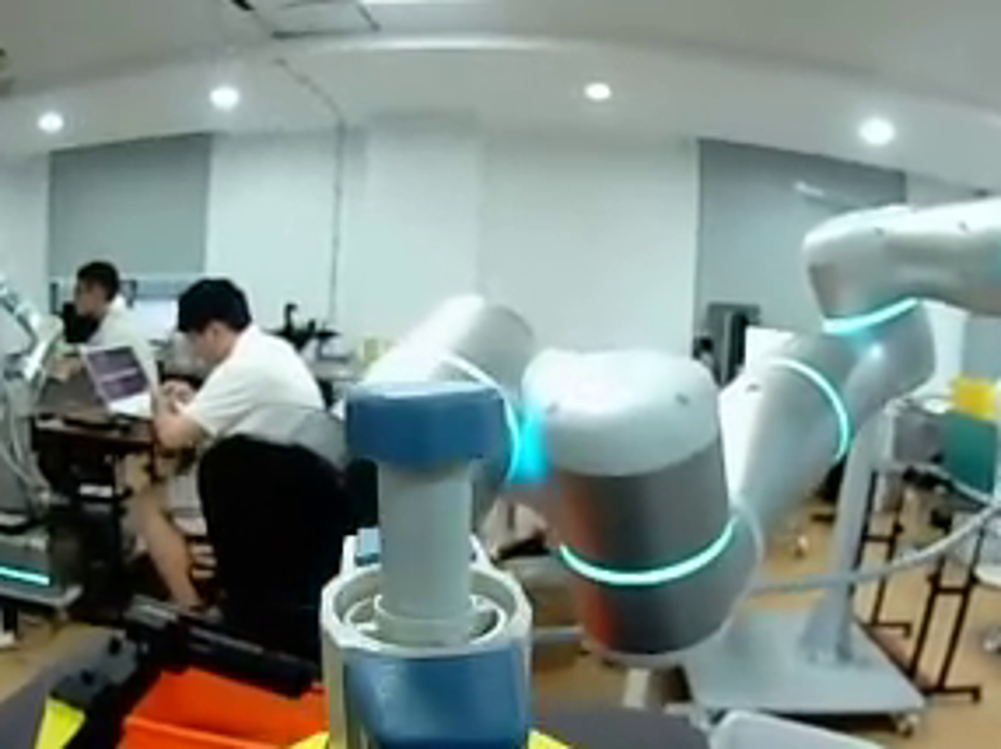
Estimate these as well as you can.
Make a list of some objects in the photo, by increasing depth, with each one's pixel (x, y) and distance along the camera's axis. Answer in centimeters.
black office chair: [278, 512]; 25.6 cm
laptop: [120, 379]; 259.8 cm

